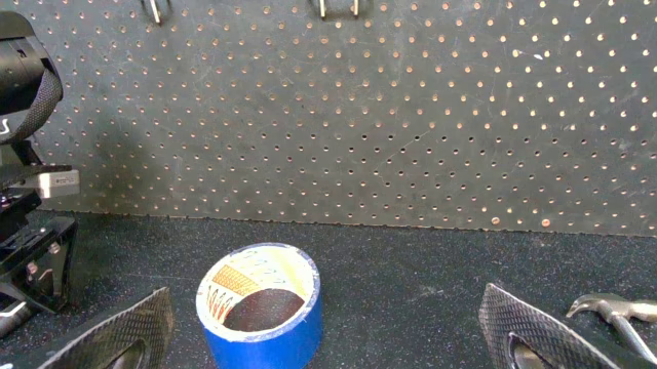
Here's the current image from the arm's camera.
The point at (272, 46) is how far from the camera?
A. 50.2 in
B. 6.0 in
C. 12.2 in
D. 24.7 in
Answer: C
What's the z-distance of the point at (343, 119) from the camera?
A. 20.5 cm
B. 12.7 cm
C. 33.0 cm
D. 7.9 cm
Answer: C
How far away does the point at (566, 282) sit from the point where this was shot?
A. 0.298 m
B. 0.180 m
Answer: A
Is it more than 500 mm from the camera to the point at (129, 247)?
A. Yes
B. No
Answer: B
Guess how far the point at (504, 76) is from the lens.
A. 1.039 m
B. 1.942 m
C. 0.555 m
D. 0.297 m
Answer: D
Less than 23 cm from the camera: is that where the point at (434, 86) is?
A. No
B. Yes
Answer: A
